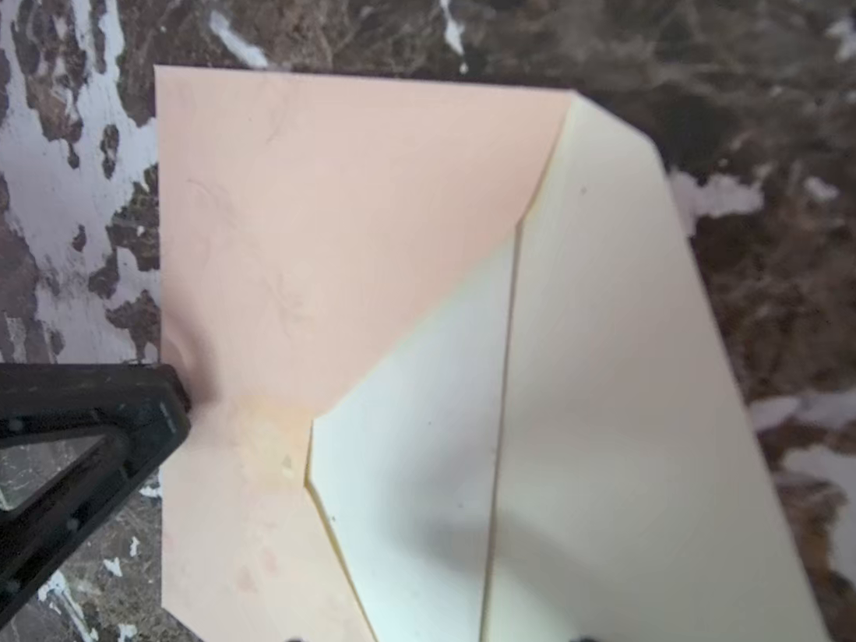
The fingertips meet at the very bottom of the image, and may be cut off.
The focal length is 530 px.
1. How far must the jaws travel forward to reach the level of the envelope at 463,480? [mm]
22
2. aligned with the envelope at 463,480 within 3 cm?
Yes
